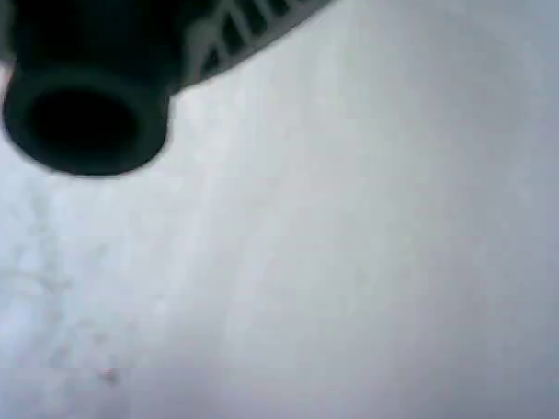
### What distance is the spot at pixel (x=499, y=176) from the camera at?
About 20 centimetres.

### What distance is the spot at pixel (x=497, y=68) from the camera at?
About 17 centimetres.

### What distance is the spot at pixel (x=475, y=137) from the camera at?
About 19 centimetres.

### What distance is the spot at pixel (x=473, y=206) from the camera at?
About 20 centimetres.

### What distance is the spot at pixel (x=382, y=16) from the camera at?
About 17 centimetres.

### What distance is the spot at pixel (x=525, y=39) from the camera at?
About 17 centimetres.

